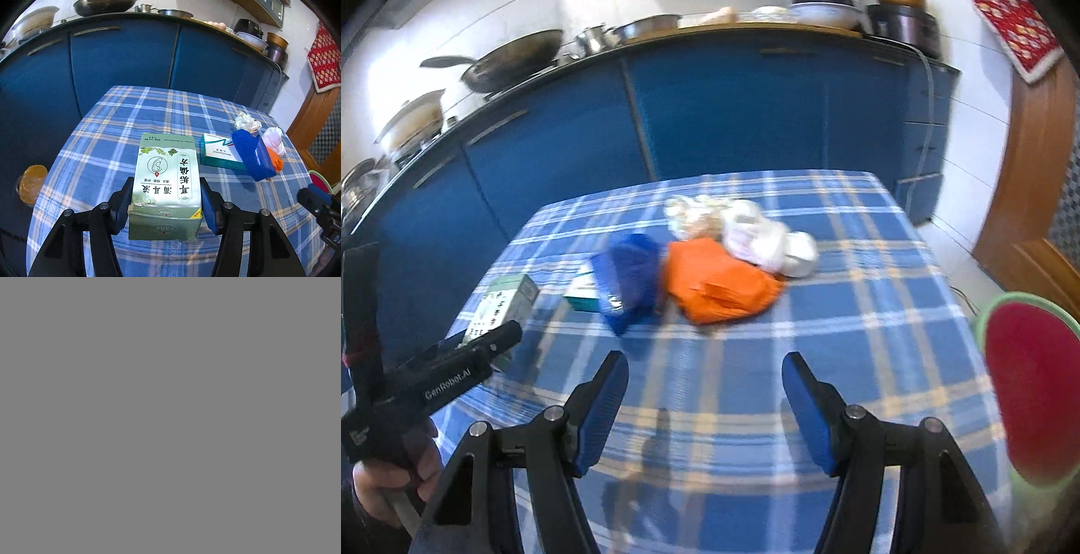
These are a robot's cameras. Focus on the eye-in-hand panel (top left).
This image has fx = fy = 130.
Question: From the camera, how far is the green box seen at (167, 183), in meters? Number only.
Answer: 0.104

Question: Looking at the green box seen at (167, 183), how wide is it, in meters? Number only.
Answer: 0.055

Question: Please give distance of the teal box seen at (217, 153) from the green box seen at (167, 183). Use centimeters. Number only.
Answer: 10.0

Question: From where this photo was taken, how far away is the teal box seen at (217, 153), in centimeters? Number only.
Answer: 17.4

